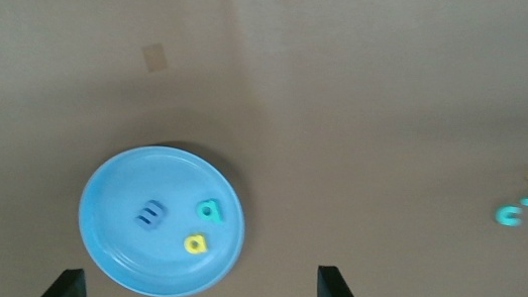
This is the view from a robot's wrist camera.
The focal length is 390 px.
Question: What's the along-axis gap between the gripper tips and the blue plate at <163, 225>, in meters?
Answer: 0.319

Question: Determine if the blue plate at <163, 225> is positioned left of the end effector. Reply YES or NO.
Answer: YES

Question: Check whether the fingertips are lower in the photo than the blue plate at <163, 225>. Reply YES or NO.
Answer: YES

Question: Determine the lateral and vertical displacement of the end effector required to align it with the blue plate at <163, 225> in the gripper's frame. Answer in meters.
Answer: 0.072 to the left and 0.090 down

